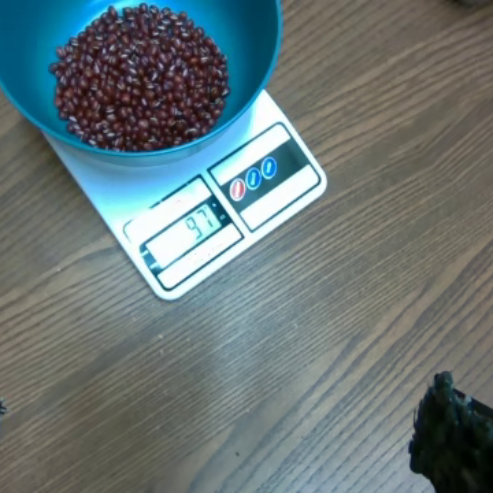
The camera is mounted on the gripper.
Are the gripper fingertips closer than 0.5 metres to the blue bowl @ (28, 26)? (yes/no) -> Yes.
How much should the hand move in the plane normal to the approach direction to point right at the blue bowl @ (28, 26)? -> Left 0.116 metres, up 0.075 metres.
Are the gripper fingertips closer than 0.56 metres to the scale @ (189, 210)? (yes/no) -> Yes.
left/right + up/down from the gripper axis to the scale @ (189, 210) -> Left 0.017 metres, down 0.042 metres.
